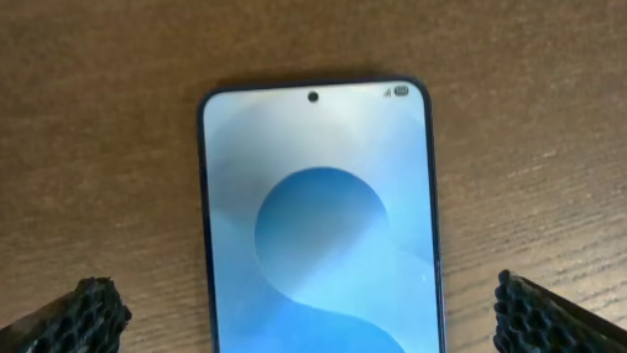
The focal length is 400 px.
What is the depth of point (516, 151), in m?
0.14
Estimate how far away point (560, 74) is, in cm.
14.0
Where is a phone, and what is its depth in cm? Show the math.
Pixel: (318, 219)
Edges: (205, 241), (436, 227)
Size in pixels = sqrt((436 - 205)^2 + (241 - 227)^2) = 231 px
Physical size: about 7.4 cm
Depth = focal length * physical size / size in pixels = 400 * 7.4 / 231 = 12.8 cm
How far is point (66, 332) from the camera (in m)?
0.07
